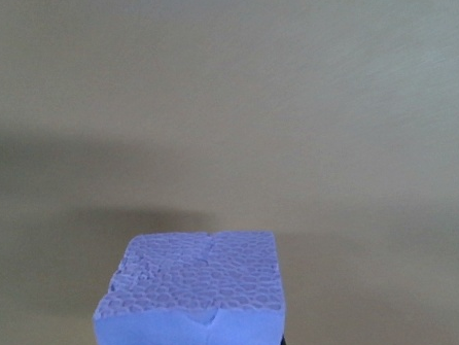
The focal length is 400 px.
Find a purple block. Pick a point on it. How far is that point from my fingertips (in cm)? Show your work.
Where the fingertips would meet: at (199, 340), depth ~ 16.4 cm
Purple block: at (189, 316), depth ~ 11.7 cm
Forward = object depth - fingertip depth = 11.7 - 16.4 = -4.7 cm
Right of the fingertips ~ 0.0 cm
Down from the fingertips ~ -2.4 cm
Straight-line distance = sqrt(forward**2 + right**2 + down**2) = sqrt((-4.7)**2 + 0.0**2 + (-2.4)**2) = 5.3 cm
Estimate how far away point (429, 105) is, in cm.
23.1
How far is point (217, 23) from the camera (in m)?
0.223
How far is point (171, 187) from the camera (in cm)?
24.4
